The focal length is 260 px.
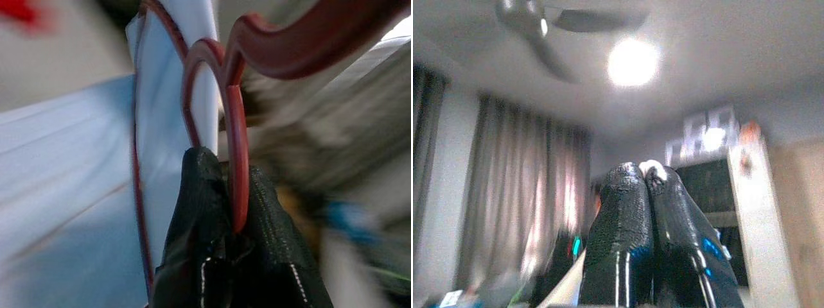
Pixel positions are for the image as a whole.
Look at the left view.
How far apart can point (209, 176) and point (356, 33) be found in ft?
0.155

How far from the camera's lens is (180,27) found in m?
0.128

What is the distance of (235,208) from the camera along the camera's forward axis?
0.208 ft

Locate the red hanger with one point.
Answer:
[232,148]

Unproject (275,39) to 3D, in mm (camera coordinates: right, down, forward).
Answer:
(16, -26, 59)

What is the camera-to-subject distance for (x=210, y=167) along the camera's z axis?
7.6 cm

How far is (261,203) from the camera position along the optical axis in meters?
0.064

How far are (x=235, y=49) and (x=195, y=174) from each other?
35 mm

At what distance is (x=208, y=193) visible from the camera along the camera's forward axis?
6.6cm

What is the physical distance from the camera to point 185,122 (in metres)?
0.133

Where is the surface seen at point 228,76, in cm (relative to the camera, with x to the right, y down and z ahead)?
(0.6, -2.1, 7.0)

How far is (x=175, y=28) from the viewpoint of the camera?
0.131 metres

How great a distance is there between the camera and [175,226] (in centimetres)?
6.2

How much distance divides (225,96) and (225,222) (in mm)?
34

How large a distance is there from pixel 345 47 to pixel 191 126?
0.276ft
